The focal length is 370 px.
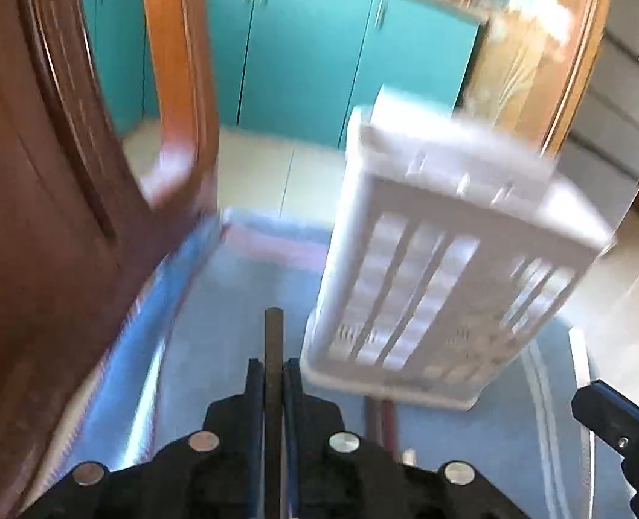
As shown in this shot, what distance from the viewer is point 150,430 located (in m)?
0.191

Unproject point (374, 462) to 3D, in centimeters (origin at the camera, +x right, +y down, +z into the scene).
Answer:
(1.3, 4.5, 7.3)

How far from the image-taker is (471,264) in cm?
17.3

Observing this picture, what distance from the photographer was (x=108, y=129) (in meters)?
0.145

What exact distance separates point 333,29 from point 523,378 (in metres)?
1.321

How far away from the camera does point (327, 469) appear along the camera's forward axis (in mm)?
75

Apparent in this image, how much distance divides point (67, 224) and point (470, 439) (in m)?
0.295

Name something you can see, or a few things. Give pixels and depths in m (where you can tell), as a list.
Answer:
- dark brown chopstick (273, 337)
- white slatted utensil holder (443, 276): 0.181 m

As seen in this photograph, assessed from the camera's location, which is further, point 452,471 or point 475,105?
point 475,105

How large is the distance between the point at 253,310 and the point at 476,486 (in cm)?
24.2

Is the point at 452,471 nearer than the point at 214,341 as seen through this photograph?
Yes

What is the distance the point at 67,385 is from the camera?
0.459ft

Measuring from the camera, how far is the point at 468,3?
1299 mm

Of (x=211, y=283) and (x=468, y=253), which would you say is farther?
(x=211, y=283)

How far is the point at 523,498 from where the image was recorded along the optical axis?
0.680 ft

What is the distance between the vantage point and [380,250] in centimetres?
17.6

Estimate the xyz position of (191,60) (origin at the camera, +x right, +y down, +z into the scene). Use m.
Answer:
(-0.079, -0.132, 0.208)
